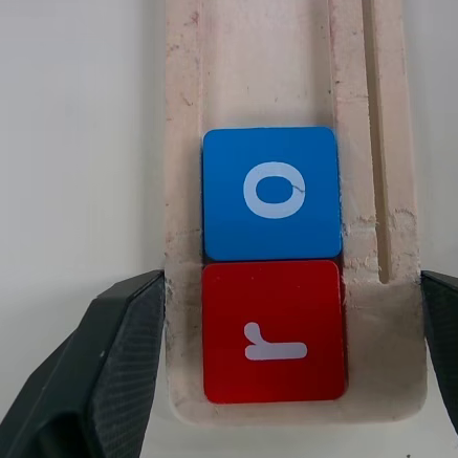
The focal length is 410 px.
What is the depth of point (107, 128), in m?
0.113
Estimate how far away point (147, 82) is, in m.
0.114
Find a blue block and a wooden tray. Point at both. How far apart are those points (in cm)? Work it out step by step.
Blue block: at (271, 193), depth ≈ 9.7 cm
Wooden tray: at (253, 60), depth ≈ 10.9 cm
Gap in the image plane ≈ 3.8 cm
Depth gap = 10.9 - 9.7 = 1.2 cm
Straight-line distance = √(gap in the image plane² + depth gap²) = √(3.8² + 1.2²) = 4.0 cm
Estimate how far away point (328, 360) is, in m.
0.092
